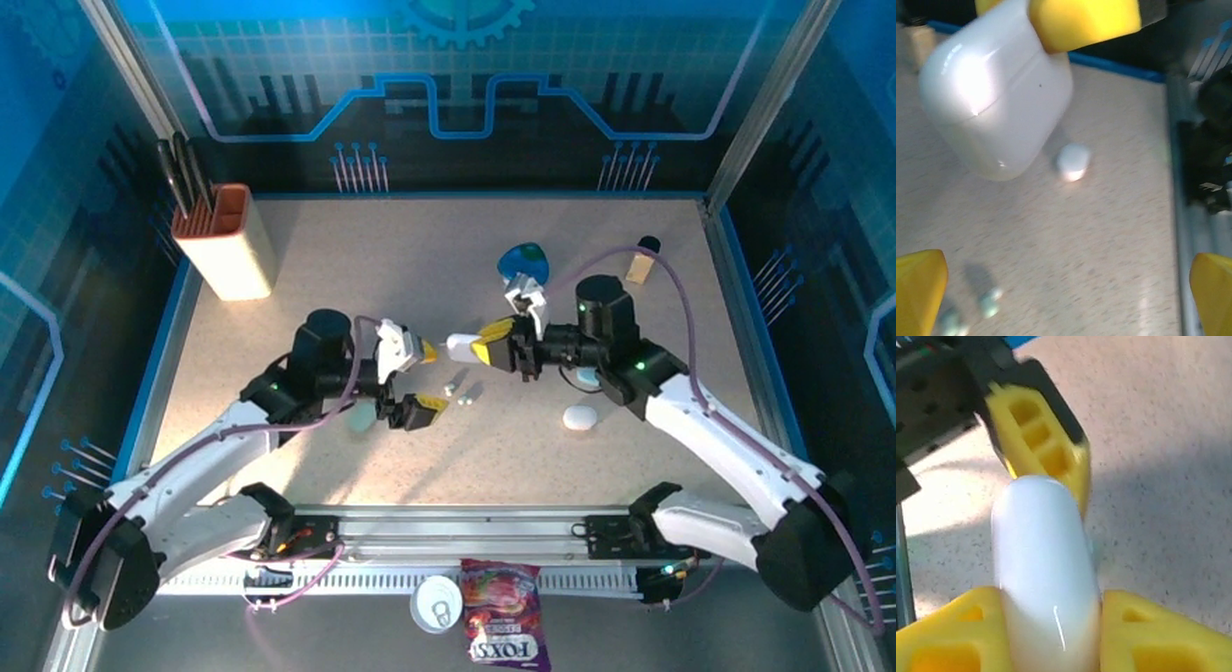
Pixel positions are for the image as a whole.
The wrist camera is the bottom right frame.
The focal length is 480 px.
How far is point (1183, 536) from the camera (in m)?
0.384
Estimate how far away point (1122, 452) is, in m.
0.474
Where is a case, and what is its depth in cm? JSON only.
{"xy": [1046, 583], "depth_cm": 8.8}
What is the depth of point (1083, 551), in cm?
9.9
